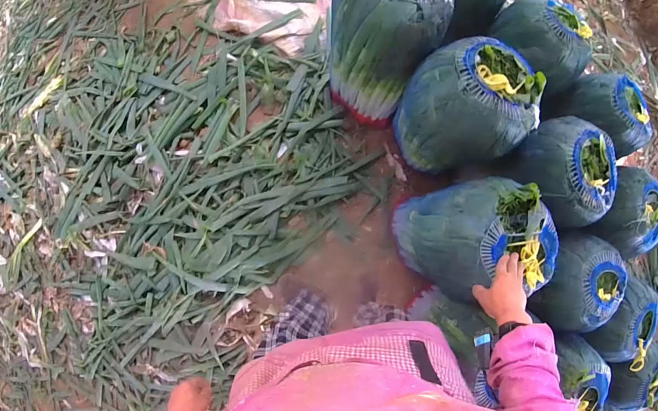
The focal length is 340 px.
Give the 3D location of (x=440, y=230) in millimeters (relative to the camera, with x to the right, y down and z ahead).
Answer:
(229, 50, 673)

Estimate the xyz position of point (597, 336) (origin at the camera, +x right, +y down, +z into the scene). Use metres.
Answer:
(0.757, 0.358, 0.684)

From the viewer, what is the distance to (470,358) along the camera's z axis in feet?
2.031

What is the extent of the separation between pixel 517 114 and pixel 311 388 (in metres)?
0.601

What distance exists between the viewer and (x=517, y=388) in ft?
1.105

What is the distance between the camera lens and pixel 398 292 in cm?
124.8

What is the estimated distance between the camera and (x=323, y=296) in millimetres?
1176

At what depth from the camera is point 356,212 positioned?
127.7 cm

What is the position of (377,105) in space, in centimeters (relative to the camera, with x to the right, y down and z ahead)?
(16.6, -33.9, 112.3)

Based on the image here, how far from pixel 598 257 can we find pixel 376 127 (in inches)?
34.96

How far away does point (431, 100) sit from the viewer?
0.673 m

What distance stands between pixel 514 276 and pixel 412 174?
0.759 metres

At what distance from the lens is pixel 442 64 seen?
0.641 m

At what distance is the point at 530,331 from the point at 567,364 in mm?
432

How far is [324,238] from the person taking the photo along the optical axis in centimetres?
125.0

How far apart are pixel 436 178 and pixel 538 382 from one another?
0.928 metres

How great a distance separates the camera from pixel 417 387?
0.323 meters
